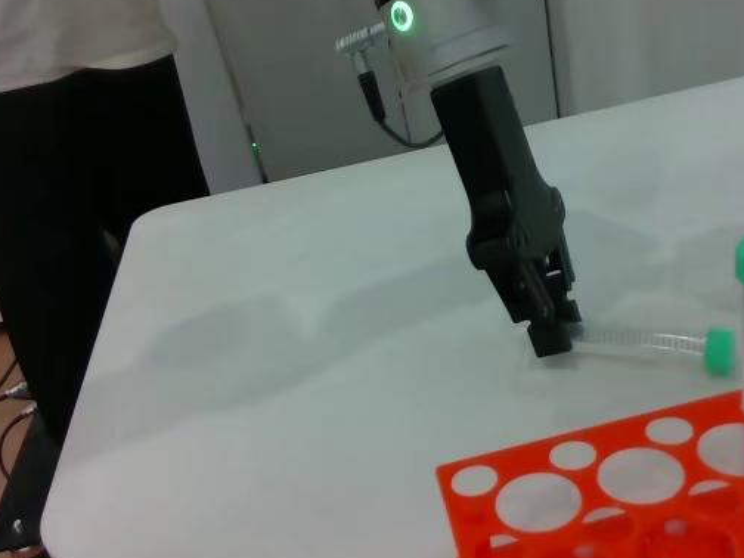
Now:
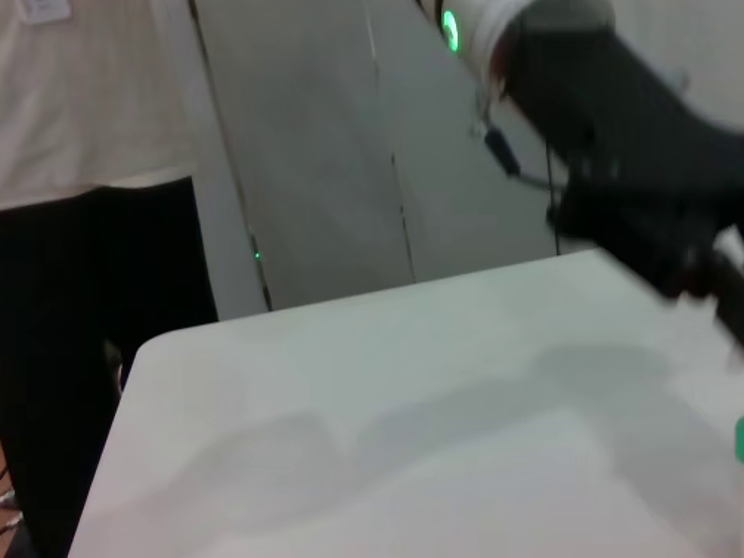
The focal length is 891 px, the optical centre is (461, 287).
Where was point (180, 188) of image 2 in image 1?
[162, 66]
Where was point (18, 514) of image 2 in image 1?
[32, 403]
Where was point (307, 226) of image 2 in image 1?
[300, 110]
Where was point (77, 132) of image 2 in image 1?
[53, 8]
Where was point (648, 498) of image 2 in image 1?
[648, 344]
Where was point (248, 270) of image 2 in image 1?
[245, 157]
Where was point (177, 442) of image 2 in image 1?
[174, 310]
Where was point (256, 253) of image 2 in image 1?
[252, 142]
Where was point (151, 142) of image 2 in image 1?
[130, 18]
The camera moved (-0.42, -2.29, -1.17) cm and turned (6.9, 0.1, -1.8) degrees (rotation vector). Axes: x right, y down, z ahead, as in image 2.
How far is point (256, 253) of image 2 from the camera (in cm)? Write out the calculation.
Same point in image 1: (252, 142)
Lens distortion: small
With the camera's turn undone = (252, 142) rotated by (-6.9, -0.1, 1.8) degrees = (256, 244)
Parallax in y = 244 − 253 = -9 px, too small to triangulate
Estimated depth ≈ 214.1 cm
